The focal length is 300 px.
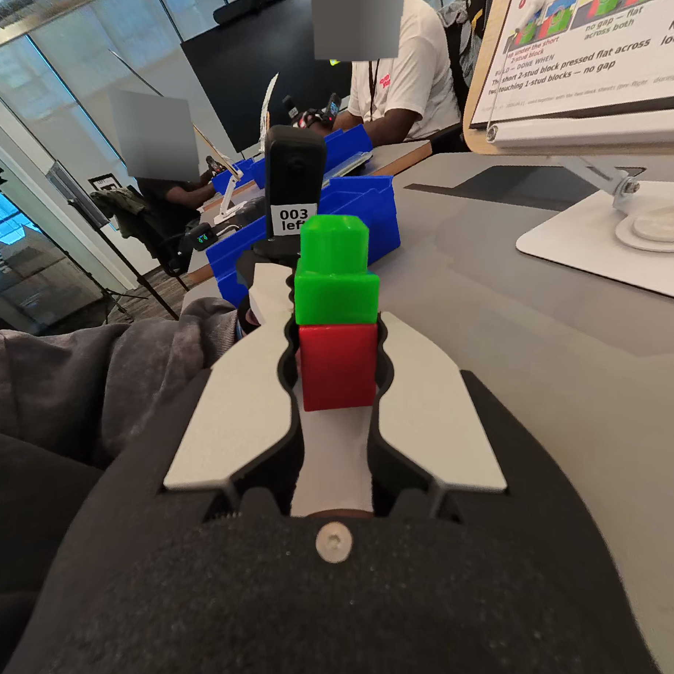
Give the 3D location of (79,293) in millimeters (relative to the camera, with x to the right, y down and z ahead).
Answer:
(-3419, -580, 3933)

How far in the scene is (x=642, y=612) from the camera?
0.13 meters

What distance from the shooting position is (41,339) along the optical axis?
0.38 m

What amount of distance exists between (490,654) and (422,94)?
54.23 inches

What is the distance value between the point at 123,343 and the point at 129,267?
5.721 feet

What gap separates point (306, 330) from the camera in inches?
4.06

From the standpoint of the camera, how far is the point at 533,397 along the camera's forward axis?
0.21 m

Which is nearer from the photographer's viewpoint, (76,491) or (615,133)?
(615,133)

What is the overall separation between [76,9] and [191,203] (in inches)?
142.29

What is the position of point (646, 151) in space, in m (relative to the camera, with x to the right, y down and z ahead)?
(0.198, -0.118, 0.188)

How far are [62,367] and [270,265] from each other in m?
0.33

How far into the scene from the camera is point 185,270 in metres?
2.31

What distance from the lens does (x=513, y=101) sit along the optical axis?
0.26 meters

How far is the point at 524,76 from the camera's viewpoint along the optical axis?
0.25 metres

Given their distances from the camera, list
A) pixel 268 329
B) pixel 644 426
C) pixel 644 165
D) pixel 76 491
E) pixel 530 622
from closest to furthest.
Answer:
1. pixel 530 622
2. pixel 268 329
3. pixel 644 426
4. pixel 76 491
5. pixel 644 165

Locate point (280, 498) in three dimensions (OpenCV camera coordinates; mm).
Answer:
(-45, 126, 232)

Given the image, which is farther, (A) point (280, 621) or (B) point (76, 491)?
(B) point (76, 491)

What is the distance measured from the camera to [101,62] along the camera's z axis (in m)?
3.63

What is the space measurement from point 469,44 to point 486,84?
1.21m

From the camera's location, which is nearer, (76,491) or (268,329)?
(268,329)

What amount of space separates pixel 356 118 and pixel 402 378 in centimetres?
154.5

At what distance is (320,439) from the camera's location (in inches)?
10.24

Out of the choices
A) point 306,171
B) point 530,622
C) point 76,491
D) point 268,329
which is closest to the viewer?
point 530,622
